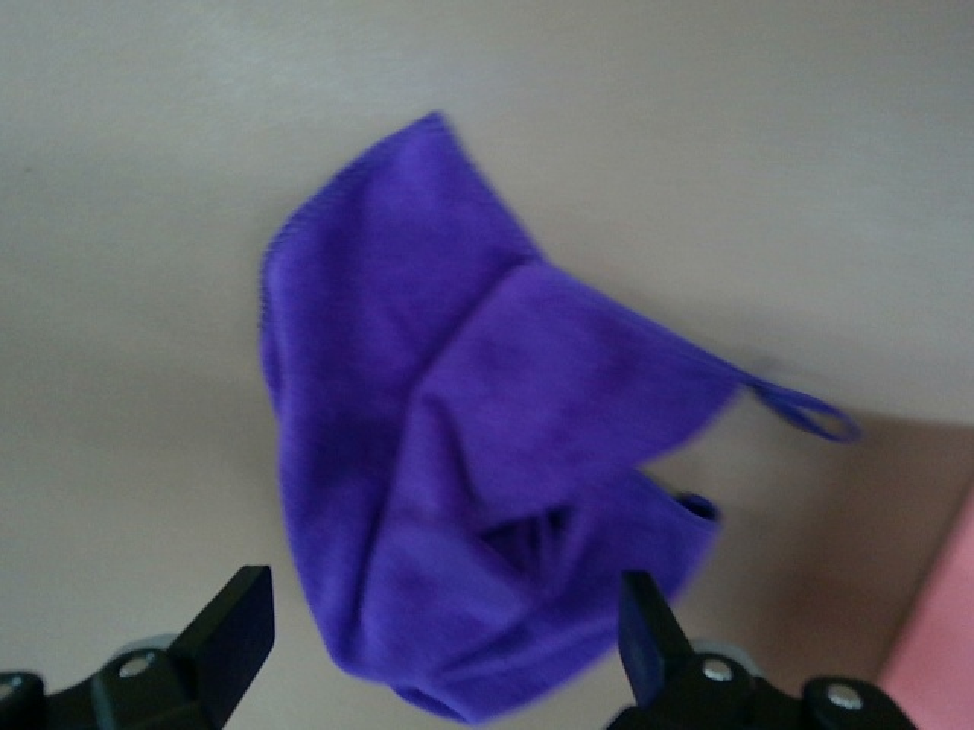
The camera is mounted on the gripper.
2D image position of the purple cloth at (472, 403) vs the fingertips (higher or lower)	higher
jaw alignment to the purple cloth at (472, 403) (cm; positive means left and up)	[-0.5, +3.9]
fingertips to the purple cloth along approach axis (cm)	6.3
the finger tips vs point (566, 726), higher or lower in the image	higher
